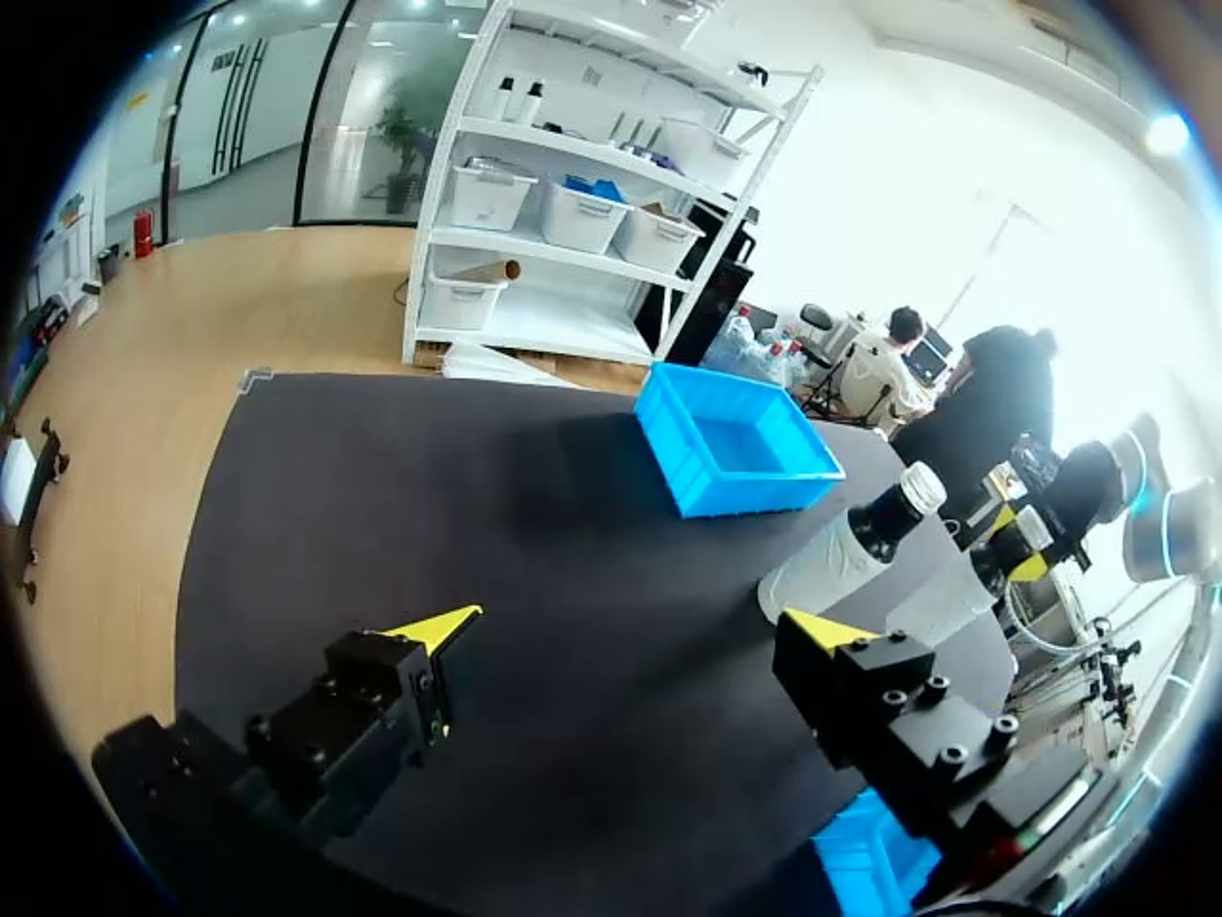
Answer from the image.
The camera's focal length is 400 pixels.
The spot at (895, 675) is 233 millimetres above the table.
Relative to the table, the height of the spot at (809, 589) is 58 millimetres.
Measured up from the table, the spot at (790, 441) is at 37 millimetres.
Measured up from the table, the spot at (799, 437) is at 53 millimetres.
